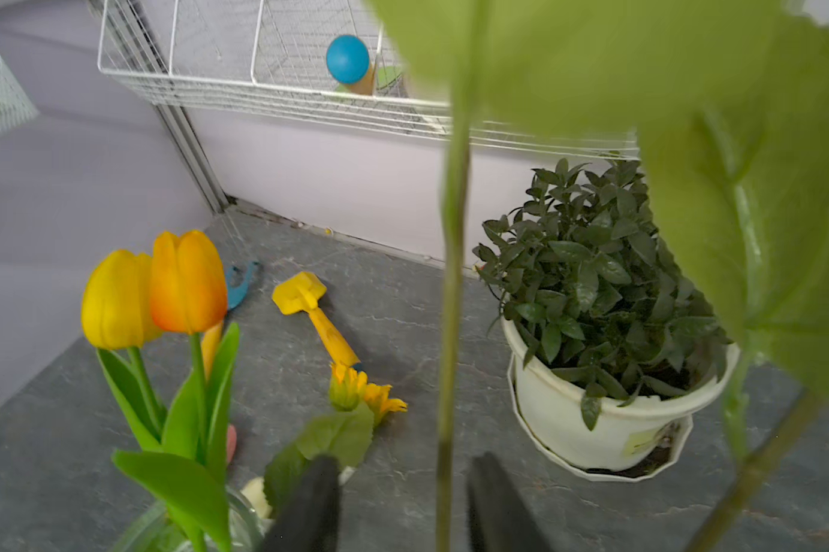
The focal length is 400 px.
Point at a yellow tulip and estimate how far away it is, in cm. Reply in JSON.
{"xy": [118, 324], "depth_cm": 18.8}
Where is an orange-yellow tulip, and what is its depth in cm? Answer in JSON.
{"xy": [187, 281], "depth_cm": 17.9}
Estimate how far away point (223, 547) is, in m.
0.22
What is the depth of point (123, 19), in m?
0.60
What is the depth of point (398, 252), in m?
0.62
